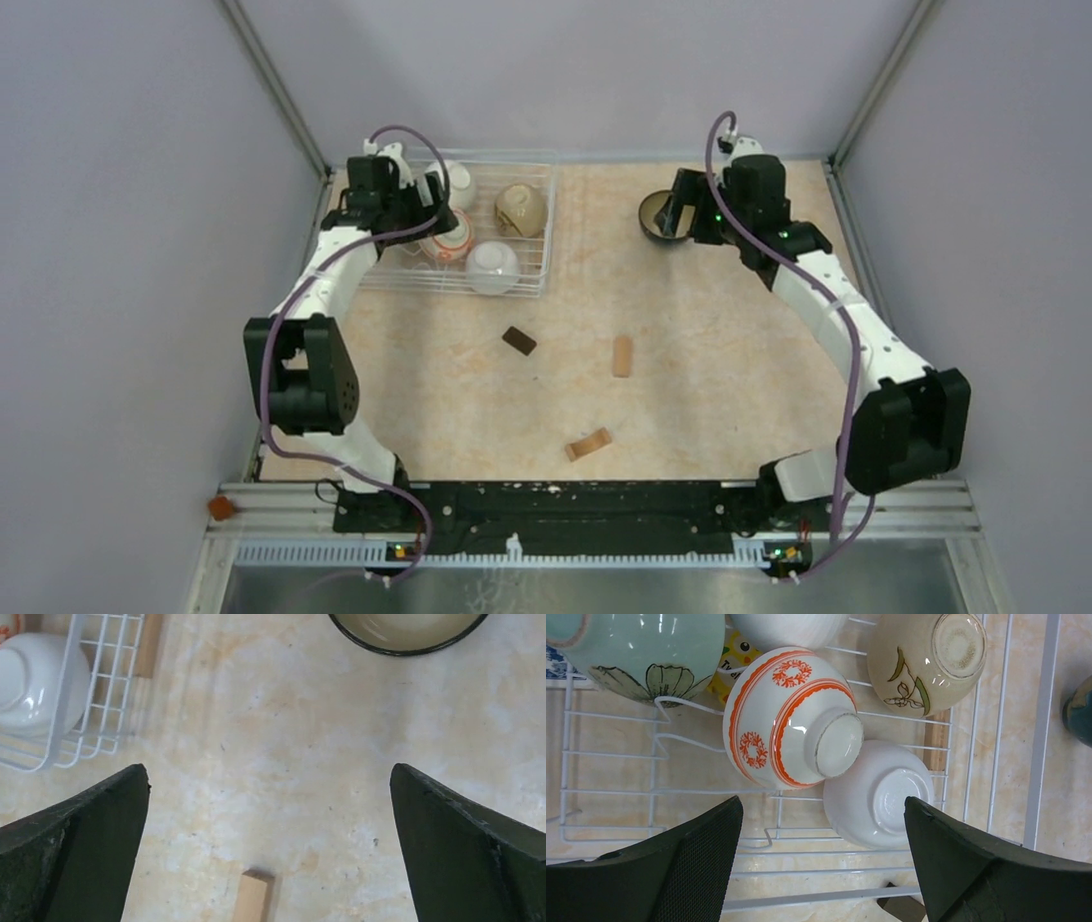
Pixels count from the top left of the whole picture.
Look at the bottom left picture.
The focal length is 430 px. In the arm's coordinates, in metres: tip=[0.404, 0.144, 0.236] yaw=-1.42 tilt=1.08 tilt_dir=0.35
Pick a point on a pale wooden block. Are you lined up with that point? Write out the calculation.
Pale wooden block: at (249, 911)
Where the gripper would land if it went straight down: (367, 781)
Gap right in the picture: about -0.099 m
Gap up in the picture: about -0.106 m
Picture right, in the arm's axes = (cos(yaw), sin(yaw)) = (cos(-1.42), sin(-1.42)) = (0.150, -0.989)
Picture up, in the arm's axes = (-sin(yaw), cos(yaw)) = (0.989, 0.150)
Move = gap right * picture right + gap up * picture up = -0.099 * (0.150, -0.989) + (-0.106) * (0.989, 0.150) = (-0.120, 0.082) m
New position = tip + move = (0.404, 0.144) + (-0.120, 0.082) = (0.284, 0.226) m
Distance to move = sqrt((-0.120)^2 + 0.082^2) = 0.145 m
Lined up (within 0.02 m)? 0.145 >= 0.02, so no
